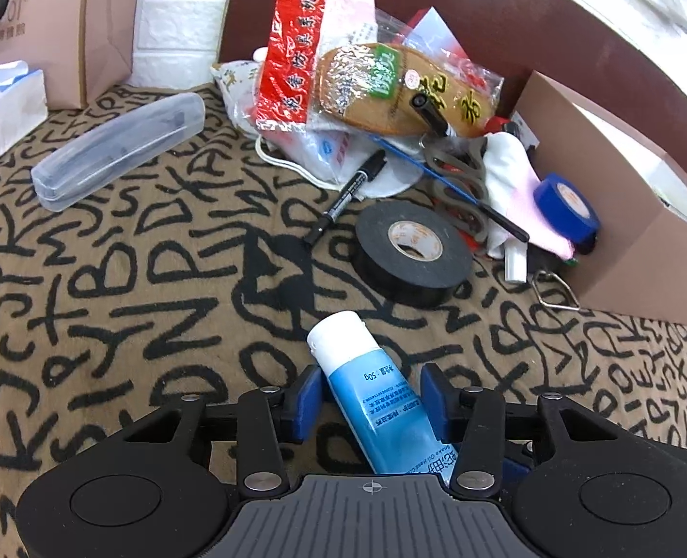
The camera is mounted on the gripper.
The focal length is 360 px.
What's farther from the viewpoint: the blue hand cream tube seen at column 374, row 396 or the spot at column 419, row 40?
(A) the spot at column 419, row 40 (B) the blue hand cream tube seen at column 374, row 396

(A) the spot at column 419, row 40

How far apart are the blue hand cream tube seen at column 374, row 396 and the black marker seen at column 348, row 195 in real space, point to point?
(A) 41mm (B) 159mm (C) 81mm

(B) 159mm

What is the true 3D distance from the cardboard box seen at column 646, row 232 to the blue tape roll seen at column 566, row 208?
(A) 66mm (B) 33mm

(A) 66mm

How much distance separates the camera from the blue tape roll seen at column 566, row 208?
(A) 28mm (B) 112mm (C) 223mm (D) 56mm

(C) 223mm

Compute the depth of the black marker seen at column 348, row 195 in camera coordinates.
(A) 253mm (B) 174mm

(A) 253mm

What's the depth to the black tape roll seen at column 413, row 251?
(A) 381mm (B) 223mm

(B) 223mm

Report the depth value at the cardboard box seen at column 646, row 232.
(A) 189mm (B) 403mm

(A) 189mm

